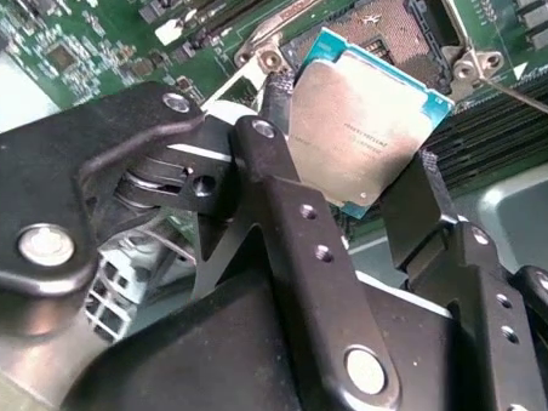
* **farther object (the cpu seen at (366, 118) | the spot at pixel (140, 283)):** spot at pixel (140, 283)
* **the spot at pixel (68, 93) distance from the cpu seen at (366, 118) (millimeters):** 163
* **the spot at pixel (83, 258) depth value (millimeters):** 64
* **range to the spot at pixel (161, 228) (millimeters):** 310
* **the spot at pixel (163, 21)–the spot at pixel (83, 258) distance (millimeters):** 153
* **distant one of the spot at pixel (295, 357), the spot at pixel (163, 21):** spot at pixel (163, 21)
